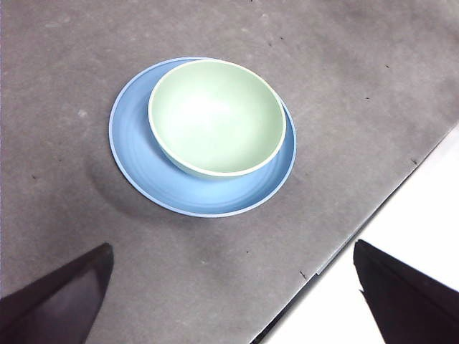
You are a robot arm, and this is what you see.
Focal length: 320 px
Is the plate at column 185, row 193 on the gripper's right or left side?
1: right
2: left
2
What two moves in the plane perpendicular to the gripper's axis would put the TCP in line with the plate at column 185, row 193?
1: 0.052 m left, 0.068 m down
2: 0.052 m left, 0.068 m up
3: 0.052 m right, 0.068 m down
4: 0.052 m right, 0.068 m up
1
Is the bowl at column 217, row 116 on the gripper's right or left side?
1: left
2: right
1
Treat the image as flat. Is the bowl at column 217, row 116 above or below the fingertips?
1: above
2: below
1
